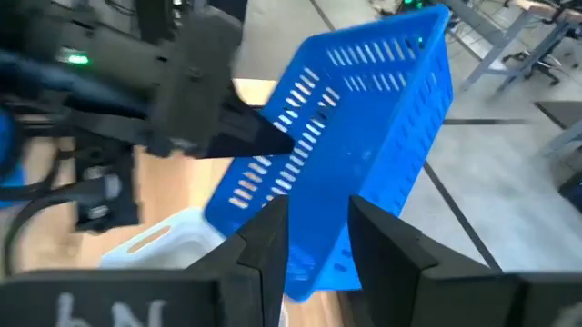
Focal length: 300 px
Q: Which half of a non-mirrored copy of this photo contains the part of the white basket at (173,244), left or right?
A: left
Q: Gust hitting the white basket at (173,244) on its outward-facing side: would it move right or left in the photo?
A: right
